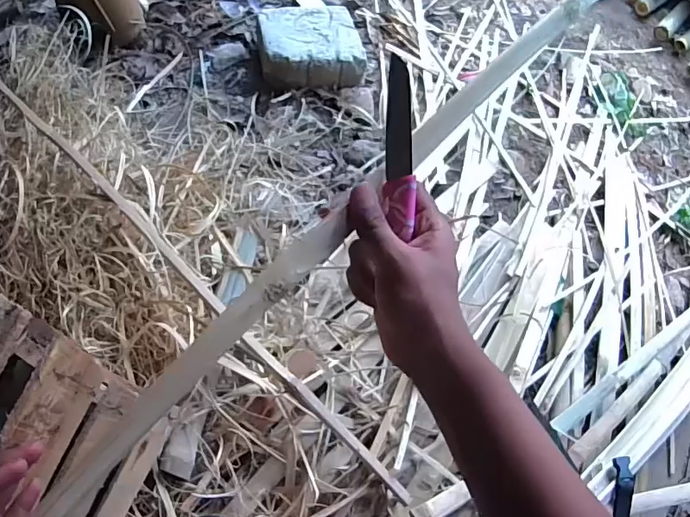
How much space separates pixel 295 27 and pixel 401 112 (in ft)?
2.443

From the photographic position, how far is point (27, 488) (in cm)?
26.5

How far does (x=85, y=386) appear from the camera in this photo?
37.1 centimetres

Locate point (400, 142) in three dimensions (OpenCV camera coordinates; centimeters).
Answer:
(4.0, -8.3, 36.9)

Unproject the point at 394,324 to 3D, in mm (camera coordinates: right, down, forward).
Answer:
(33, 44, 356)

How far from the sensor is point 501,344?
2.447 ft

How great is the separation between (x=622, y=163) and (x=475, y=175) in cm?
39.7

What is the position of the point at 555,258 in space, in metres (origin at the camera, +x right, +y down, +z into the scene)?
(0.350, -0.007, 0.834)

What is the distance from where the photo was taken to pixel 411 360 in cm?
35.9

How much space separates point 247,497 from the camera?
608 millimetres

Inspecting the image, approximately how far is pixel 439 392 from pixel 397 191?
144 millimetres

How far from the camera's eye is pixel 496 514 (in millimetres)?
350

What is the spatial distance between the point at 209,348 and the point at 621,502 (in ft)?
1.959

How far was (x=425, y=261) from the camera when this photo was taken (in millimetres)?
353

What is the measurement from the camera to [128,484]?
0.533m

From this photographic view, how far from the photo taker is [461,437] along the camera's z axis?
0.356 metres

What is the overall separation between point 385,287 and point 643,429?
0.570m
